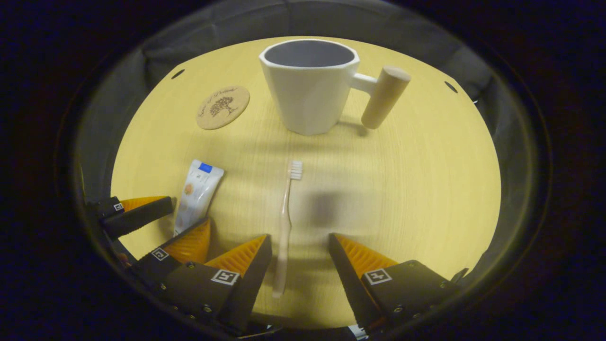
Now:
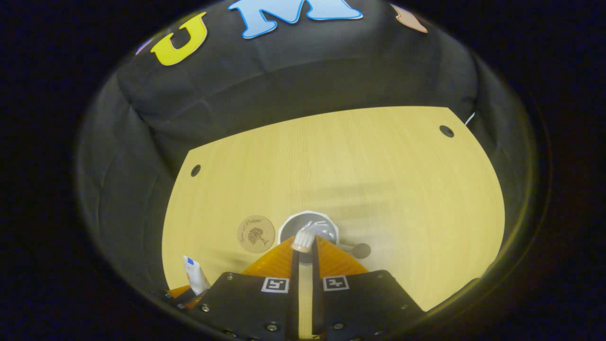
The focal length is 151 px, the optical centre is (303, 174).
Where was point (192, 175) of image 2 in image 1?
[172, 78]
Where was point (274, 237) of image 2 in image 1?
[247, 103]
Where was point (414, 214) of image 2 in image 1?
[427, 122]
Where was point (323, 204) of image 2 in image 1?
hidden
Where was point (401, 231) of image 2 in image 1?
[416, 131]
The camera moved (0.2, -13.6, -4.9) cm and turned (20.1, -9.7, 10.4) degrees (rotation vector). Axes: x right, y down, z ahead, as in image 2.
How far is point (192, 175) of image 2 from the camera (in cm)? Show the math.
Match in image 1: (172, 78)
Lens distortion: too large to triangulate
Estimated depth ≈ 37.2 cm
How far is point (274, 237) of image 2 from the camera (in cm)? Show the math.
Match in image 1: (247, 103)
Lens distortion: too large to triangulate
Estimated depth ≈ 22.1 cm
